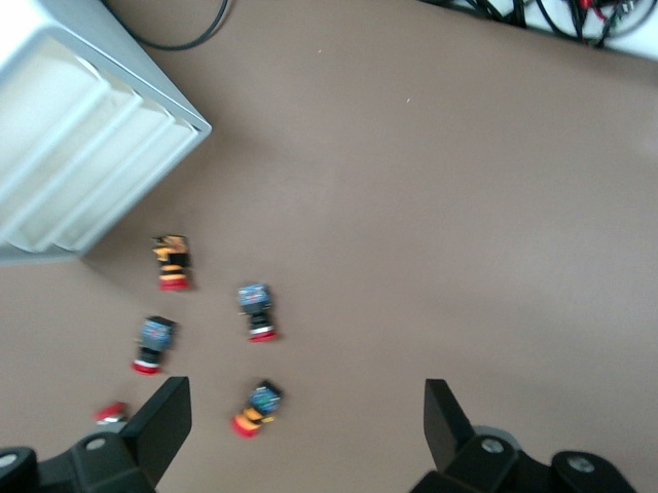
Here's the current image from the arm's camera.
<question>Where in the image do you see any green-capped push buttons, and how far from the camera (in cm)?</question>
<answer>Green-capped push buttons not visible</answer>
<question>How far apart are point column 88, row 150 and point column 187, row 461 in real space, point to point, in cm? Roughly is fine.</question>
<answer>45</answer>
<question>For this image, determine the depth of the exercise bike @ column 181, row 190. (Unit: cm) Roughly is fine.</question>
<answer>Not in frame</answer>
